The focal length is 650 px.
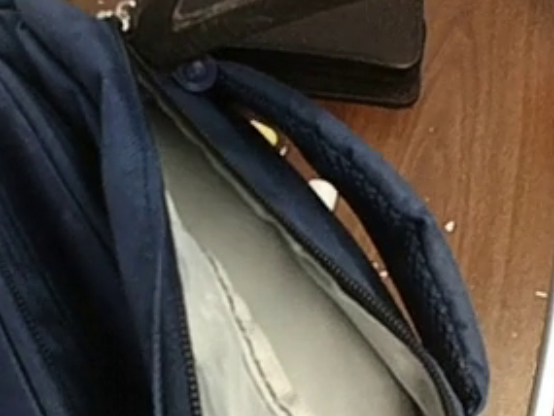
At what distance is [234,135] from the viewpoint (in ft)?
0.656

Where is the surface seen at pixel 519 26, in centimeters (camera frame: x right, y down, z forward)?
(20.1, -15.0, 50.2)

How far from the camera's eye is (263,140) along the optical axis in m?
0.206

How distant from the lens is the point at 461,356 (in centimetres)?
16.0

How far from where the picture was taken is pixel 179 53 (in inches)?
7.93

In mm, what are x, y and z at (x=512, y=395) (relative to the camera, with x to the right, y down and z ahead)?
(127, 98, 325)

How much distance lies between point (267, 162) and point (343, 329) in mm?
56

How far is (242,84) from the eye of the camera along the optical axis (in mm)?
212

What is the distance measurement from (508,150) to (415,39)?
0.327 feet

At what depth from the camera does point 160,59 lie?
20.2 centimetres

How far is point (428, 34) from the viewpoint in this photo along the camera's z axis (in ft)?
1.623

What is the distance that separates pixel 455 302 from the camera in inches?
6.63

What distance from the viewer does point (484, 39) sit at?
1.609 ft

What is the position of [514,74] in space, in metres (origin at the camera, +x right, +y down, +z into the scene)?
(0.180, -0.101, 0.468)
